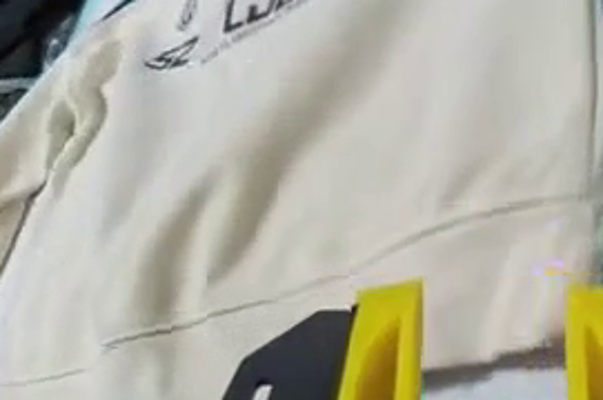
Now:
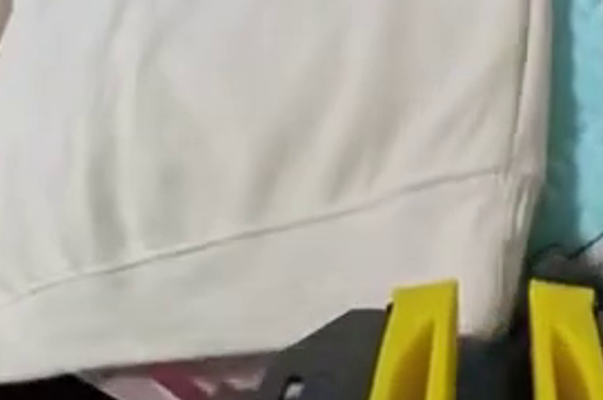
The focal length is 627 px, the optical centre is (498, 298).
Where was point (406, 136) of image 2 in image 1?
[520, 326]
